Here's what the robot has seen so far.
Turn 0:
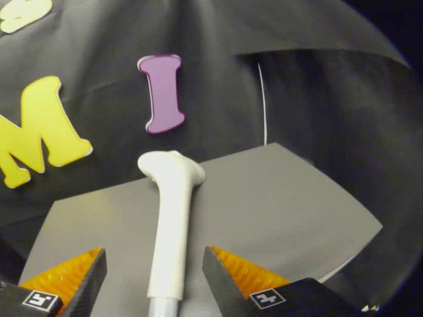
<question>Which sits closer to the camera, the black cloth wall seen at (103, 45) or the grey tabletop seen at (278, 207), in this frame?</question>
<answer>In the depth comparison of the black cloth wall seen at (103, 45) and the grey tabletop seen at (278, 207), the closer one is the grey tabletop.</answer>
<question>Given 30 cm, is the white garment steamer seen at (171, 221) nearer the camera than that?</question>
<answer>yes</answer>
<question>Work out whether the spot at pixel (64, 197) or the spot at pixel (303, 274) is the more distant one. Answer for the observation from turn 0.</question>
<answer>Out of the spot at pixel (64, 197) and the spot at pixel (303, 274), the one further from the camera is the spot at pixel (64, 197).</answer>
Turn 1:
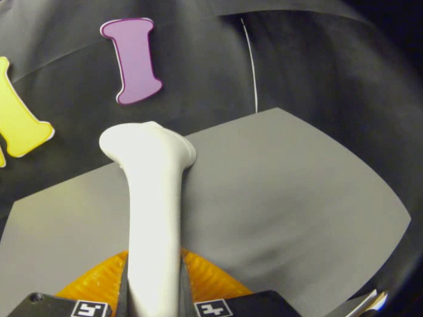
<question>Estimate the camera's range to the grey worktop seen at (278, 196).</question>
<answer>The grey worktop seen at (278, 196) lies at roughly 18.5 cm from the camera.</answer>
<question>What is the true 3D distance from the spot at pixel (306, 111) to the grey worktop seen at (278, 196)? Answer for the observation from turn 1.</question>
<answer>Between the spot at pixel (306, 111) and the grey worktop seen at (278, 196), the distance is 40.3 cm.</answer>
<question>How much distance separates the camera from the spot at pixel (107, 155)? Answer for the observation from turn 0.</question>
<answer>The spot at pixel (107, 155) sits 56.1 cm from the camera.</answer>
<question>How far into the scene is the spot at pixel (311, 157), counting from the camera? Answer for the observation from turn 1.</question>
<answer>The distance from the camera to the spot at pixel (311, 157) is 22.9 cm.</answer>
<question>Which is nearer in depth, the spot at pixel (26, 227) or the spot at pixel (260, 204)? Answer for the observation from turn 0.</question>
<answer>Comparing how far the spot at pixel (26, 227) and the spot at pixel (260, 204) are from the camera, the nearer is the spot at pixel (260, 204).</answer>
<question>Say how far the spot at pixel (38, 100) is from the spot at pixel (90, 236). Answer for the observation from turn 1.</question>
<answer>A string stretched from the spot at pixel (38, 100) to the spot at pixel (90, 236) would measure 42.7 cm.</answer>
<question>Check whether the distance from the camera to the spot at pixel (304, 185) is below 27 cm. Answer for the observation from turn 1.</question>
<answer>yes</answer>
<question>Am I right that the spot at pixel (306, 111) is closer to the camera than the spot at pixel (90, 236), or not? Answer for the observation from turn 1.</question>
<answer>no</answer>
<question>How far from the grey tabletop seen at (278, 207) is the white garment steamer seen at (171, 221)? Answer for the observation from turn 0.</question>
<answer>The distance of the white garment steamer seen at (171, 221) from the grey tabletop seen at (278, 207) is about 15.8 cm.</answer>
